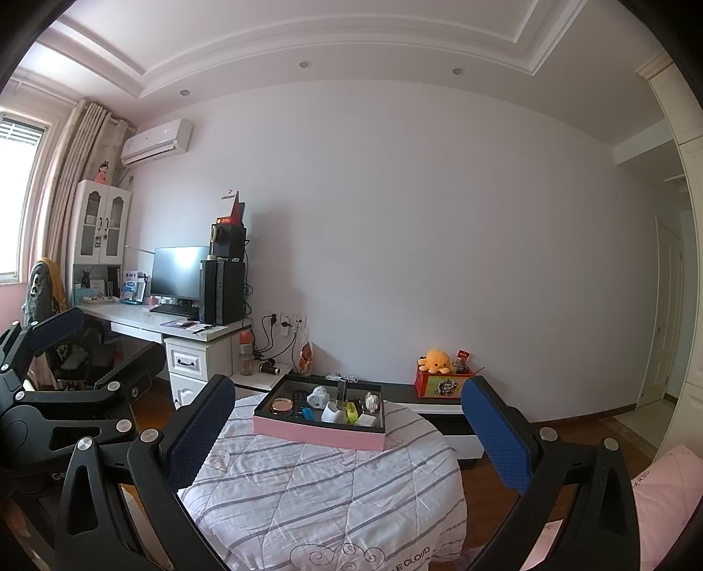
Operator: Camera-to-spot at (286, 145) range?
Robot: 1.64 m
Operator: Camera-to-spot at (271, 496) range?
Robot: 0.33 m
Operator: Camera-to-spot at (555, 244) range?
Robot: 1.50 m
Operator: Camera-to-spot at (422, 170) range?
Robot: 1.57 m
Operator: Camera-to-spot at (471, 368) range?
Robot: 1.61 m
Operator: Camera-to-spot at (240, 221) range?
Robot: 1.53 m
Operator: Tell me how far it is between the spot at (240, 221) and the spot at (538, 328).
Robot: 2.11 m
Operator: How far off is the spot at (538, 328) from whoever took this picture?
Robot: 1.54 m
